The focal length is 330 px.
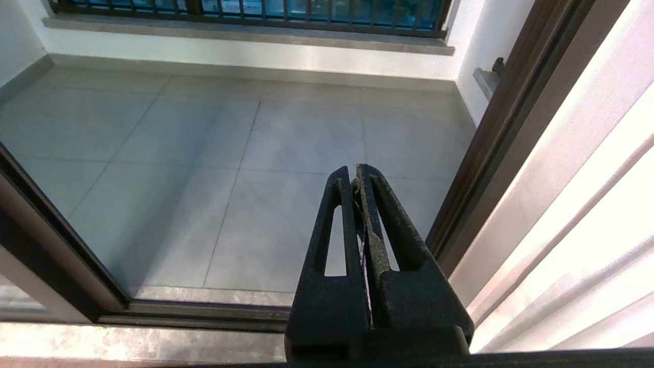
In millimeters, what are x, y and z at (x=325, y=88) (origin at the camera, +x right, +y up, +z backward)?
(-15, 583, -1989)

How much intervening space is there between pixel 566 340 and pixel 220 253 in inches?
41.35

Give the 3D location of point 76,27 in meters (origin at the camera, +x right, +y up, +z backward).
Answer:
(-1.435, 0.889, -1.836)

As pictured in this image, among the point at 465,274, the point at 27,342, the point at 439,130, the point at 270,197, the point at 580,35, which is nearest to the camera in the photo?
the point at 580,35

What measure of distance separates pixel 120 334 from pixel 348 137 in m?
1.24

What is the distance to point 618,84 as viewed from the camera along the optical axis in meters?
0.34

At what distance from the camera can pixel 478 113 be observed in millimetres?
1774

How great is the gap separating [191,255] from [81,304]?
1.135 feet

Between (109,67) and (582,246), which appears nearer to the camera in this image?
(582,246)

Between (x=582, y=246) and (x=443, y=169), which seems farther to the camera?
(x=443, y=169)

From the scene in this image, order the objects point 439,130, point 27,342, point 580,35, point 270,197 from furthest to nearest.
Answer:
point 439,130, point 270,197, point 27,342, point 580,35

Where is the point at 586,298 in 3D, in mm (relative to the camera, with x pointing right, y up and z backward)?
(335, -150, -416)

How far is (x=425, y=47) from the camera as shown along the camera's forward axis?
1.93 meters

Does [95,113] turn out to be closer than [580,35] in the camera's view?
No

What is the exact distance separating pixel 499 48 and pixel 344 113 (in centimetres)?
85.4

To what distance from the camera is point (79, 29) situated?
1.84 metres

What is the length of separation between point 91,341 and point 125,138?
983mm

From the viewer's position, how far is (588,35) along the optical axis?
1.138 feet

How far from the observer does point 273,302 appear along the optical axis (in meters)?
1.08

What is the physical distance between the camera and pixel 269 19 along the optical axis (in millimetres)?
1938

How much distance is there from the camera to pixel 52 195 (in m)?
1.33

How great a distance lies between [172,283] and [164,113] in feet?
3.31

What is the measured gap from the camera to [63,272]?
85.7 cm
